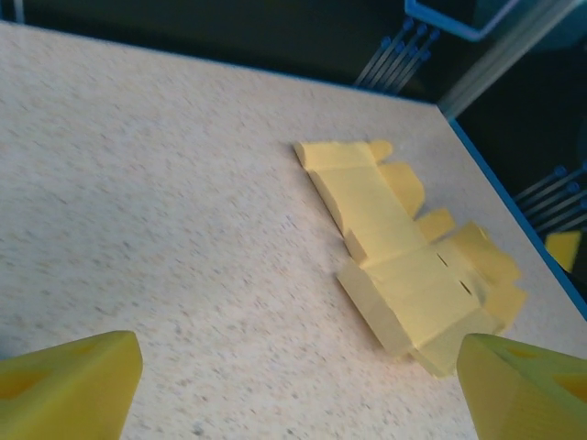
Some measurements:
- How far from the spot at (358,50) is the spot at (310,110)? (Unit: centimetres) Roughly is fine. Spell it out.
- Sixteen centimetres
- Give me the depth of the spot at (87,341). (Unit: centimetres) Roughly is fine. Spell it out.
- Eight centimetres
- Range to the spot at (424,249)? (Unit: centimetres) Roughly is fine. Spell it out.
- Forty-eight centimetres
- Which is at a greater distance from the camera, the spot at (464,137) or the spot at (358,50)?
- The spot at (464,137)
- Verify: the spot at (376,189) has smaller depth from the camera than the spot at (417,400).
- No
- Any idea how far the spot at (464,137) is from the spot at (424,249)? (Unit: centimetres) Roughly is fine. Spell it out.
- Forty-three centimetres
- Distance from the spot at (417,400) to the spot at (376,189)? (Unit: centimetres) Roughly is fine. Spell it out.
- Twenty-seven centimetres
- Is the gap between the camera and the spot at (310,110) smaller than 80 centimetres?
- Yes
